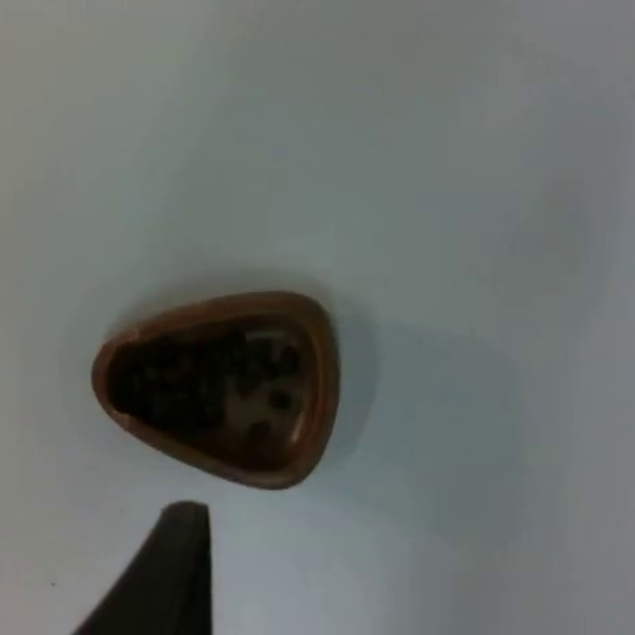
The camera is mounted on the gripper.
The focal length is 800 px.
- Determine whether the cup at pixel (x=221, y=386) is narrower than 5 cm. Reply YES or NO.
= NO.
